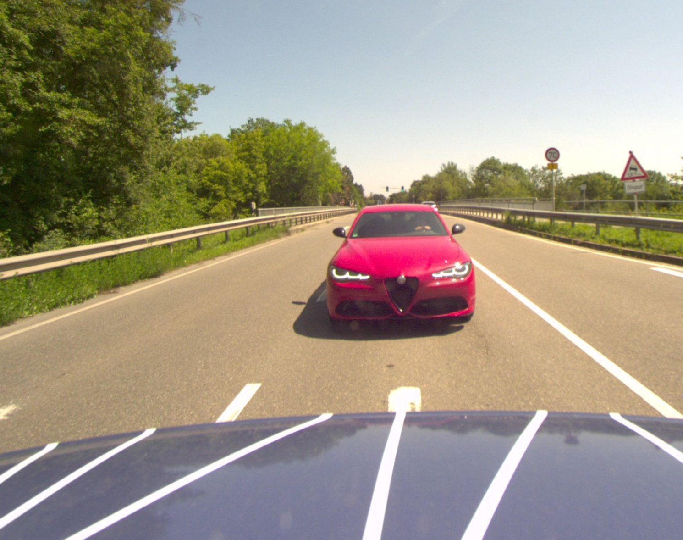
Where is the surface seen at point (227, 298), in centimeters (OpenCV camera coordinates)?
(-193, 44, 792)

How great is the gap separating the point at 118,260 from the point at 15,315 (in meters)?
2.67

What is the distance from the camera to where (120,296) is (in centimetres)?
867

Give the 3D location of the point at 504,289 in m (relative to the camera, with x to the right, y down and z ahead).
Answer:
(2.93, 0.35, 7.21)

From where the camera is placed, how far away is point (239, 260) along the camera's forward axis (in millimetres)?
12915

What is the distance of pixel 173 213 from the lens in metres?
15.8

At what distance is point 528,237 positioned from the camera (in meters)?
15.9

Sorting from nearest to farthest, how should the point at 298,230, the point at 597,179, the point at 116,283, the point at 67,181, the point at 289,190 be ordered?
the point at 116,283 < the point at 67,181 < the point at 298,230 < the point at 289,190 < the point at 597,179

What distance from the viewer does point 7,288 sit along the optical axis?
6.37m

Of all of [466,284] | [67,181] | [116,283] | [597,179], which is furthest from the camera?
[597,179]

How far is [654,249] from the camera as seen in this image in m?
9.50

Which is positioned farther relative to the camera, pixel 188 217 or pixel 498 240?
pixel 188 217

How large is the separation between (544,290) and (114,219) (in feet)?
38.8

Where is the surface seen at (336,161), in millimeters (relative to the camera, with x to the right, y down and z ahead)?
(-595, -18701, 70850)

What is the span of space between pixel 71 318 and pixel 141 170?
8202mm

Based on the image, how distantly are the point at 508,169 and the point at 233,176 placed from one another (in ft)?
144

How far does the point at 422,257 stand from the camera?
514 cm

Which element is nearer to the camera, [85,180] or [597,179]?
[85,180]

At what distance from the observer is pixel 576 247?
39.6ft

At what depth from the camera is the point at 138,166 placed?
1419cm

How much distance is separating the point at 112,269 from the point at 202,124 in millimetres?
18878

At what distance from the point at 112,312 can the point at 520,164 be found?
69829 mm

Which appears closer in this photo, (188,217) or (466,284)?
(466,284)
